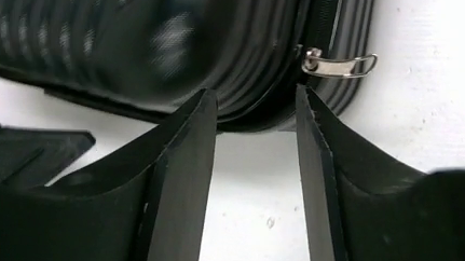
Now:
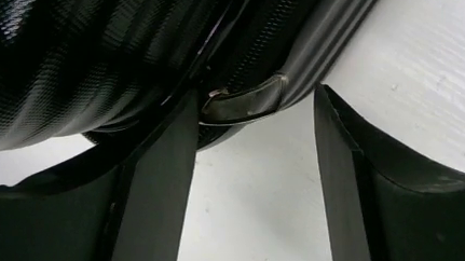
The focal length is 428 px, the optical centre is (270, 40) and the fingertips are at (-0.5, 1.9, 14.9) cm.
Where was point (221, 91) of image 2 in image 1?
[311, 48]
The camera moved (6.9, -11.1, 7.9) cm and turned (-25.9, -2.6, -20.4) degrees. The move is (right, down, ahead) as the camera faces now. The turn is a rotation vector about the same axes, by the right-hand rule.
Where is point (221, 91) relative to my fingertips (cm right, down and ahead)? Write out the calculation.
In image 1: (311, 48)
Lens distortion: small
Without the rotation = (311, 48) rotated by (25.9, 2.6, 20.4) degrees = (366, -134)
Parallax in y = -134 - 91 = -225 px
Pixels from centre = -134 - 40 = -174 px
Depth = (focal length * move down - pixels from centre * move ahead) / parallax = (428 * (-11.1) - (-174) * 7.9) / (-225) = (-4750.8 - (-1374.6)) / (-225) = -3376.2 / (-225) = 15.0 cm
Right of the camera = (x - centre x) * depth / focal length = (221 - 270) * 15.0 / 428 = -1.7 cm
Down from the camera = (y - centre y) * depth / focal length = (91 - 40) * 15.0 / 428 = 1.8 cm
Offset = (right, down, depth) - fingertips = (-1.7, 1.8, 15.0) - (-0.5, 1.9, 14.9) = (-1.2, -0.1, 0.1) cm
Between the fingers? yes
